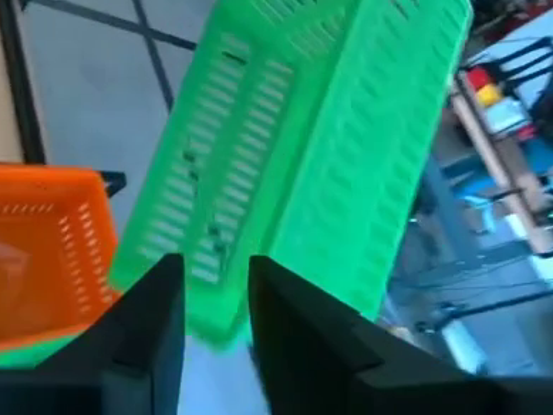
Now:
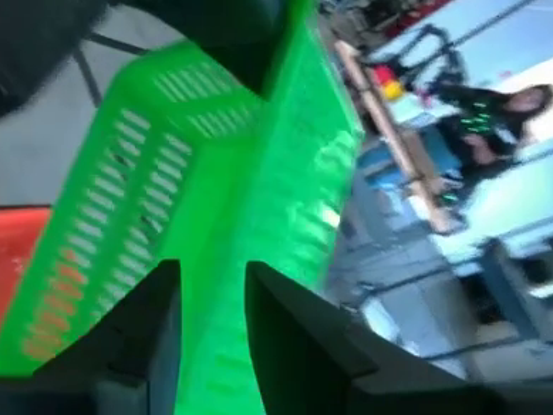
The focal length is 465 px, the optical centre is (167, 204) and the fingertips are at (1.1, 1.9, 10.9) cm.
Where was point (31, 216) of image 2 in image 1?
[80, 175]
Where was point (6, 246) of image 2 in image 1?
[52, 204]
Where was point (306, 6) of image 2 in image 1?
out of view
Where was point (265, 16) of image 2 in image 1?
out of view
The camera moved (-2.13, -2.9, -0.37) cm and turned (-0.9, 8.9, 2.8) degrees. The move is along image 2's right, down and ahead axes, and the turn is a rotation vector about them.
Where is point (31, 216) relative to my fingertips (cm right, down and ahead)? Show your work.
In image 1: (80, 175)
Lens distortion: small
Corrected for the turn = (80, 175) rotated by (0.9, -8.9, -2.8) degrees = (1, 173)
Disparity in y = 173 - 216 = -43 px
Pixels from centre = 173 - 204 = -31 px
Depth = (focal length * move down - pixels from centre * move ahead) / disparity = (465 * (-2.9) - (-31) * (-0.37)) / (-43) = (-1348.5 - 11.47) / (-43) = -1359.97 / (-43) = 31.6 cm
Right of the camera = (x - centre x) * depth / focal length = (31 - 167) * 31.6 / 465 = -9.2 cm
Down from the camera = (y - centre y) * depth / focal length = (216 - 204) * 31.6 / 465 = 0.8 cm
Offset = (right, down, depth) - fingertips = (-9.2, 0.8, 31.6) - (1.1, 1.9, 10.9) = (-10.3, -1.1, 20.7) cm
Between the fingers? no
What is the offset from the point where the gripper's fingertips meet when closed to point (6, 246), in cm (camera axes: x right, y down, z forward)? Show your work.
In image 1: (52, 204)
Lens distortion: small
Corrected for the turn = (52, 204) rotated by (0.9, -8.9, -2.8) degrees = (-28, 204)
Disparity in y = 204 - 246 = -42 px
Pixels from centre = 204 - 204 = 0 px
Depth = (focal length * move down - pixels from centre * move ahead) / disparity = (465 * (-2.9) - 0 * (-0.37)) / (-42) = (-1348.5 - 0) / (-42) = -1348.5 / (-42) = 32.1 cm
Right of the camera = (x - centre x) * depth / focal length = (6 - 167) * 32.1 / 465 = -11.1 cm
Down from the camera = (y - centre y) * depth / focal length = (246 - 204) * 32.1 / 465 = 2.9 cm
Offset = (right, down, depth) - fingertips = (-11.1, 2.9, 32.1) - (1.1, 1.9, 10.9) = (-12.2, 1.0, 21.2) cm
Between the fingers? no
